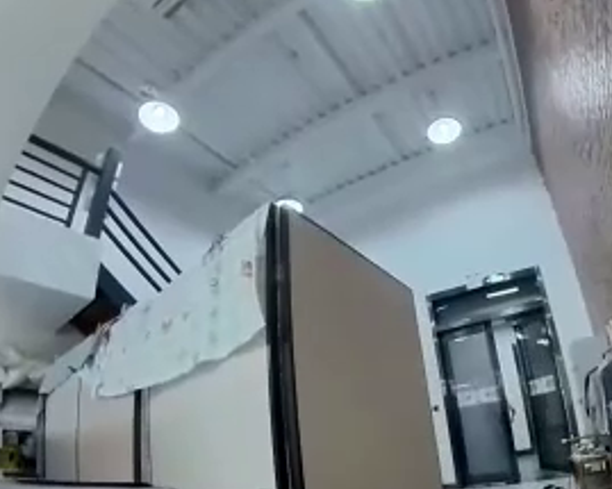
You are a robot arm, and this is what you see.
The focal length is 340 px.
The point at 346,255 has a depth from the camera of 126 centimeters.
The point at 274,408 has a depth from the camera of 78 centimeters.
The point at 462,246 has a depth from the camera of 552 centimeters.
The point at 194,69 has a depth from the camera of 497 centimeters.
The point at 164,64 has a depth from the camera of 483 centimeters.
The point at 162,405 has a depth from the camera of 126 centimeters.
